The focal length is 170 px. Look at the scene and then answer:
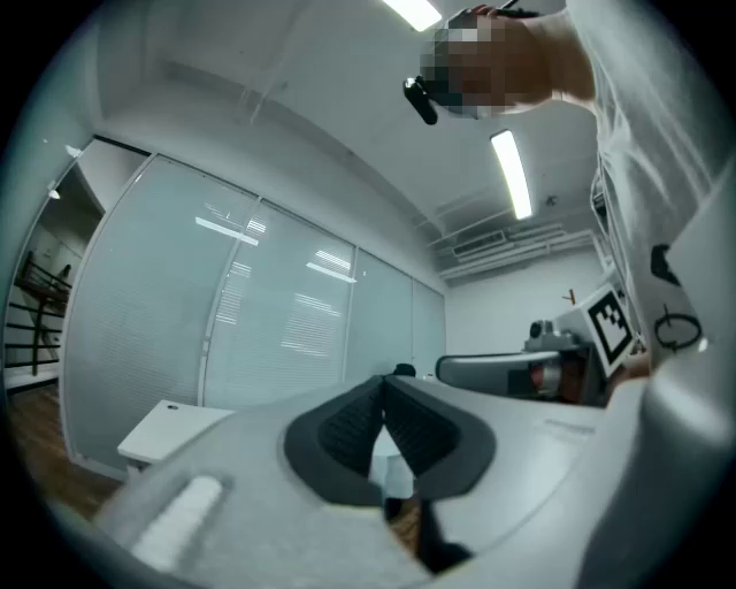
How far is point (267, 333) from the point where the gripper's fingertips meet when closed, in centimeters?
173.0

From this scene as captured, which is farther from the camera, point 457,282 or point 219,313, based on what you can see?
point 457,282

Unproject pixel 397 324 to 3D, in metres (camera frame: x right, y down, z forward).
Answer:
(0.423, 0.449, 2.610)

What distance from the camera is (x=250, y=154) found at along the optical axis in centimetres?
153.6

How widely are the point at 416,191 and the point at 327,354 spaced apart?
9.730 feet

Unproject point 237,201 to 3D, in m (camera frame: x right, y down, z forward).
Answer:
(-1.422, -1.013, 1.466)

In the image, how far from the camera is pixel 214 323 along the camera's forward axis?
1201 mm

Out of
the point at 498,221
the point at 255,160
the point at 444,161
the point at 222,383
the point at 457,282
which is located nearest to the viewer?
the point at 222,383

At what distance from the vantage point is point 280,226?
1773 mm

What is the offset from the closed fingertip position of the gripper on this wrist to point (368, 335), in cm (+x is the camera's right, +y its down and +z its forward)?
(-2.2, 46.5, 211.9)

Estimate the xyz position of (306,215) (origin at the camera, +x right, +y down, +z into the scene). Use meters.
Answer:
(-0.782, -0.993, 1.966)

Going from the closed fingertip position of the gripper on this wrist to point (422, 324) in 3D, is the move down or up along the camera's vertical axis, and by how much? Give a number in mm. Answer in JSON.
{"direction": "down", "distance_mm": 473}

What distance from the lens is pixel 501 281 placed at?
10.273ft

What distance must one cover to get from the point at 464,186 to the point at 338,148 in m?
2.215

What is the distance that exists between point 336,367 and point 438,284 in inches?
112.71

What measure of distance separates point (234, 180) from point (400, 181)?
245.2cm

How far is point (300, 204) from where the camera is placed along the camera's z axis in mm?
1955

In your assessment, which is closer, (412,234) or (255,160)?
(255,160)

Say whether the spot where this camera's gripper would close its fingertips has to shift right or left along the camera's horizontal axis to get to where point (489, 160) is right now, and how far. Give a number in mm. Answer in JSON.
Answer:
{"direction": "right", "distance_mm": 1790}

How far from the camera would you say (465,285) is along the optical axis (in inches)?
144.48

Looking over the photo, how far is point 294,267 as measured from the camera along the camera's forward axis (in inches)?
71.40

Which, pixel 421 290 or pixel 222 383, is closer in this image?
pixel 222 383

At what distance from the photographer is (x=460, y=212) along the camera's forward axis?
9.670ft

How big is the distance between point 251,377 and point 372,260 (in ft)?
6.900

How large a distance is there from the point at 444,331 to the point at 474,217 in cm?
242.7

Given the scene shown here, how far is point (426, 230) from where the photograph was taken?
147.22 inches

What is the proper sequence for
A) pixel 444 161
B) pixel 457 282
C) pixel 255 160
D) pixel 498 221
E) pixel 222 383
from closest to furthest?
1. pixel 222 383
2. pixel 255 160
3. pixel 444 161
4. pixel 498 221
5. pixel 457 282
